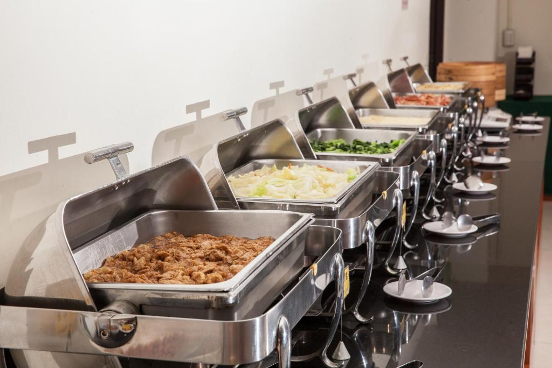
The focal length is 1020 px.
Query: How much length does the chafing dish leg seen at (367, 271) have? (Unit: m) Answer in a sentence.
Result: It's about 0.22 m long.
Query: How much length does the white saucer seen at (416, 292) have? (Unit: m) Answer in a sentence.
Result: It's about 0.16 m long.
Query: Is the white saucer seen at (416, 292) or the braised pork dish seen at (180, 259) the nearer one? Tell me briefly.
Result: Going with the braised pork dish.
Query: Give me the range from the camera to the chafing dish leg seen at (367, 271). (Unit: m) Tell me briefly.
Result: About 2.24 m from the camera.
